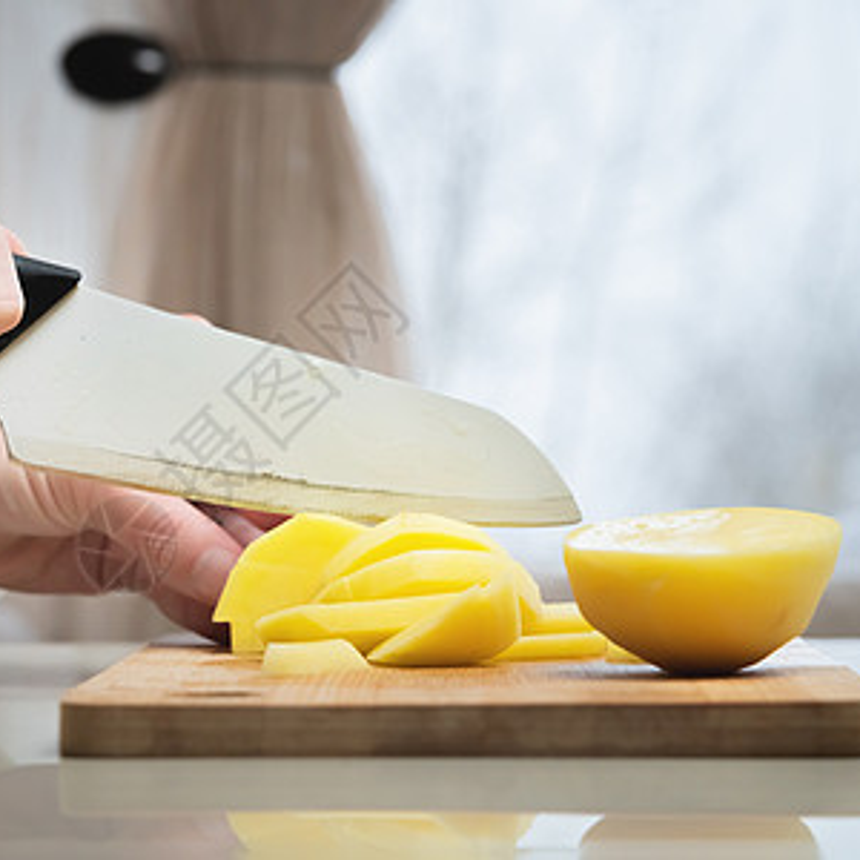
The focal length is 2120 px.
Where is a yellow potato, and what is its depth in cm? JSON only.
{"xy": [703, 583], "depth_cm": 53.6}
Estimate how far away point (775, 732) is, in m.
0.503
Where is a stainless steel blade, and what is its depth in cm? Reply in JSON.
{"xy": [256, 425], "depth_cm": 62.6}
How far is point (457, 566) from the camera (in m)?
0.589
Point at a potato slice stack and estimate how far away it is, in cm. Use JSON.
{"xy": [391, 597], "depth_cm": 59.3}
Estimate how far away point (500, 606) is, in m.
0.566
